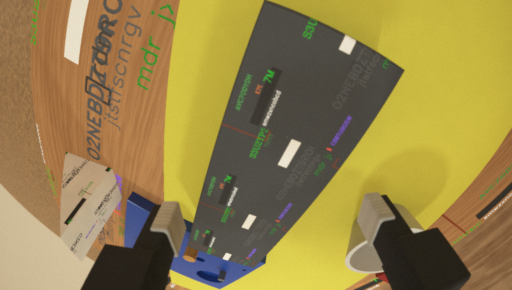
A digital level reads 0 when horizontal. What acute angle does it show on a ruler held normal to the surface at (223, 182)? About 90°
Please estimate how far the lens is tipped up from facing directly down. About 36°
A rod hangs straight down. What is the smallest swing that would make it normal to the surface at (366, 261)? About 74°
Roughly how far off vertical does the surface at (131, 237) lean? About 90°
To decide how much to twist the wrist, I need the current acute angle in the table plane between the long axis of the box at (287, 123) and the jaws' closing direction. About 69°
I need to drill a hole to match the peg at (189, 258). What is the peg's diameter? About 13 mm
